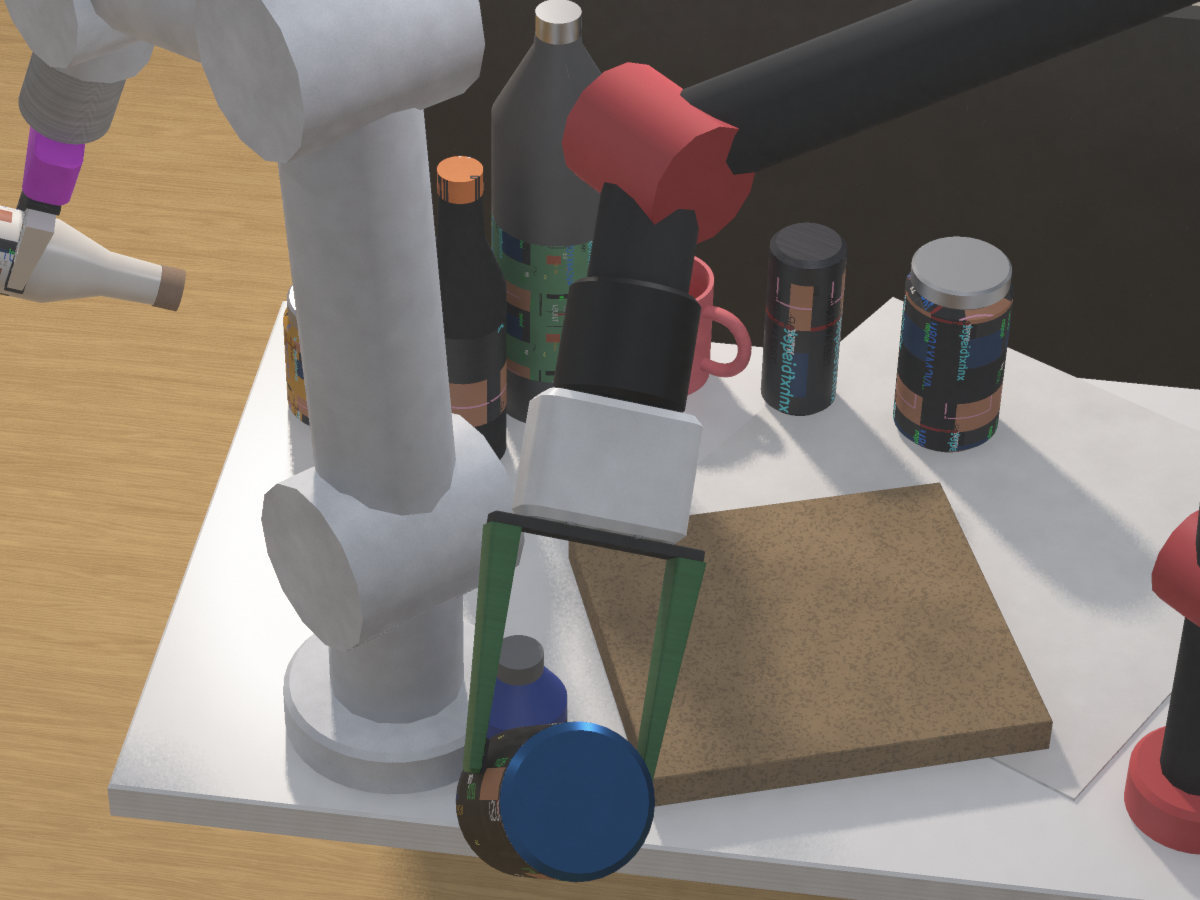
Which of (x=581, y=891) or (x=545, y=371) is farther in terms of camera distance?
(x=581, y=891)

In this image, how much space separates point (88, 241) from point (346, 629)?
481mm

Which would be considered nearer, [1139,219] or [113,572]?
[1139,219]

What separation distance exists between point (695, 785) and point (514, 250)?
415 millimetres

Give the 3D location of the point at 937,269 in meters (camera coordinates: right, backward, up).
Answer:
(0.227, -2.195, 0.121)

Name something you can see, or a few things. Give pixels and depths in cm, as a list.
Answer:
- bottle (471, 302): 215.2 cm

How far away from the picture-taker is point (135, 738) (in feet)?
6.67

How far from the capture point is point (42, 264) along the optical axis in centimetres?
224.6

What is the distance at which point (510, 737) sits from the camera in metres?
1.56

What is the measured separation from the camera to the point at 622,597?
2103 millimetres

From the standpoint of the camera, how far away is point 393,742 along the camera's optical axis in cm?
198.5

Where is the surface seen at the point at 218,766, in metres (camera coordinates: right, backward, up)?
(-0.235, -2.016, -0.195)

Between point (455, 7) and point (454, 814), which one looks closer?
point (455, 7)

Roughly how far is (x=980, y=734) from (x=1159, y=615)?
191 millimetres

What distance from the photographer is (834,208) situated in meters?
2.60

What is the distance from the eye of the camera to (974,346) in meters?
2.20

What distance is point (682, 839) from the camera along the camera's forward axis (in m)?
1.97

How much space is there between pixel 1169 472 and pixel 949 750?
13.34 inches
